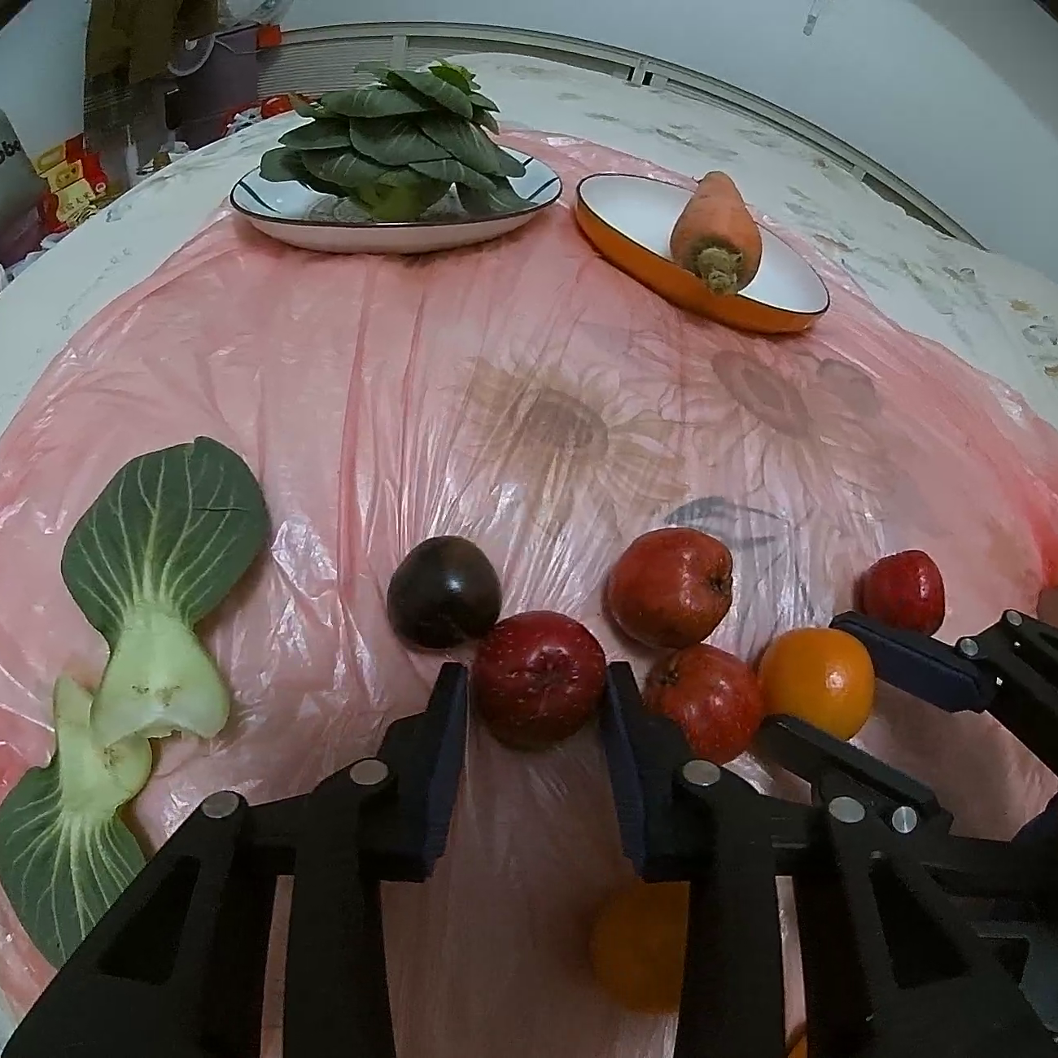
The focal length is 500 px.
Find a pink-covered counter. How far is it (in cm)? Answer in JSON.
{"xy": [365, 391], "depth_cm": 14.4}
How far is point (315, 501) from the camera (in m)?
0.12
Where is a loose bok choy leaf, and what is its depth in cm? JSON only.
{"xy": [153, 561], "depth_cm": 9.7}
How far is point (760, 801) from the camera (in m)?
0.07
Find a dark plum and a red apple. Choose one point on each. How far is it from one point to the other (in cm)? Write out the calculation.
Dark plum: pixel (442, 589), depth ≈ 10.8 cm
Red apple: pixel (541, 679), depth ≈ 10.3 cm
Offset in the image plane ≈ 2.8 cm
Depth offset = 10.8 - 10.3 = 0.5 cm
Straight-line distance = √(offset in the image plane² + depth offset²) = √(2.8² + 0.5²) = 2.8 cm
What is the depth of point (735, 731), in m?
0.11
